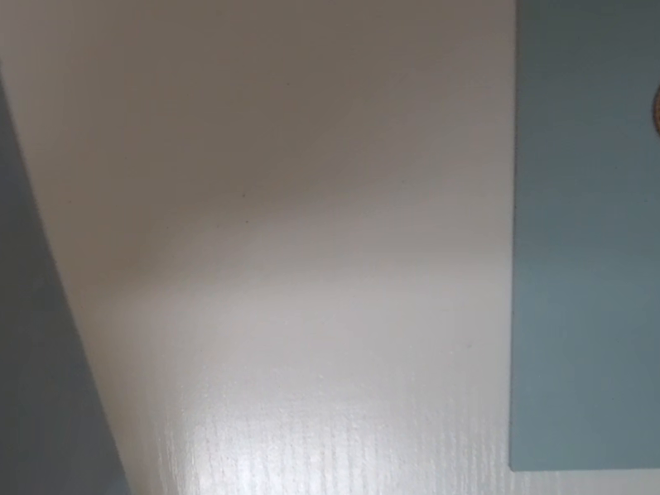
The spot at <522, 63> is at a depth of 21 cm.
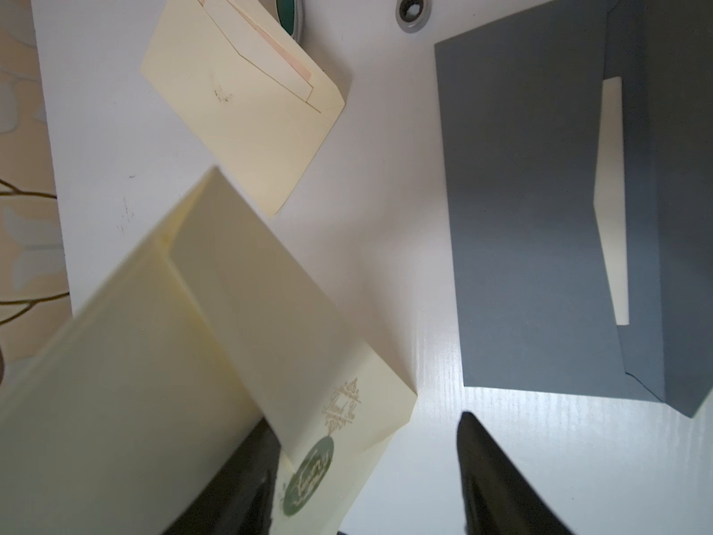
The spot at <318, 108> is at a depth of 24 cm.
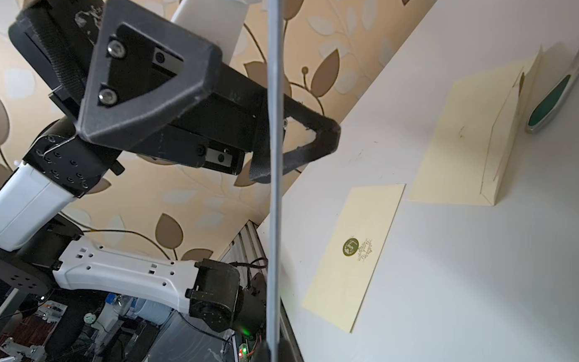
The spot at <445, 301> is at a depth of 30 cm.
